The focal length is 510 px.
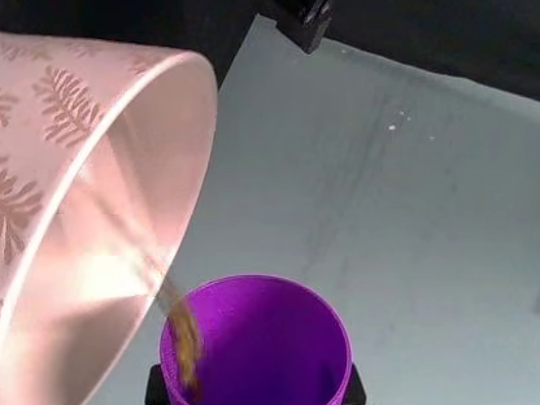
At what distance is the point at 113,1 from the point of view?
0.240m

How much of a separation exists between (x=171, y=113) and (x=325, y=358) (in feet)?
0.337

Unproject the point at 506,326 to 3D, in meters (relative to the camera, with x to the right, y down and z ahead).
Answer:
(0.321, 0.169, 0.733)

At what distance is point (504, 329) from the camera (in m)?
0.733

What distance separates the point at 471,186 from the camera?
769 mm

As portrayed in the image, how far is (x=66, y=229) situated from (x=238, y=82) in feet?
2.017

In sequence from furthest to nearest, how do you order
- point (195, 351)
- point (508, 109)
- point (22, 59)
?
point (508, 109) → point (195, 351) → point (22, 59)

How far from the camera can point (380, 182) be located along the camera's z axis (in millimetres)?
768

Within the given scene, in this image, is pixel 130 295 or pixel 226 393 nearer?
pixel 226 393

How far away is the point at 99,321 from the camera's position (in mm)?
210

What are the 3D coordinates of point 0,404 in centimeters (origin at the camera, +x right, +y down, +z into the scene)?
(-8.3, 6.2, 15.0)

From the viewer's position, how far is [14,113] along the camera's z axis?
0.114 m

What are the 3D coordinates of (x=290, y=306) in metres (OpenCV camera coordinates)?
(0.006, 0.032, 0.161)

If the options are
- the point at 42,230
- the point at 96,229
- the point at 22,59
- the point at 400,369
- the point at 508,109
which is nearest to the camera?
the point at 42,230

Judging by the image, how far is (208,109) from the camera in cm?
18.7

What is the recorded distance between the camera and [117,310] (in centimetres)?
21.6

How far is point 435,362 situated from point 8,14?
2.276ft

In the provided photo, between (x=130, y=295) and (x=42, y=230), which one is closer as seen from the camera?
(x=42, y=230)

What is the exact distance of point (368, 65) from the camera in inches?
31.60

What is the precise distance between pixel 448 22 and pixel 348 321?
0.435 meters

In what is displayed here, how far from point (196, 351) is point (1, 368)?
0.233 feet

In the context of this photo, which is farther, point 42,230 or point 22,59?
point 22,59

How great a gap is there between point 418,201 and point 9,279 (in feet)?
2.341
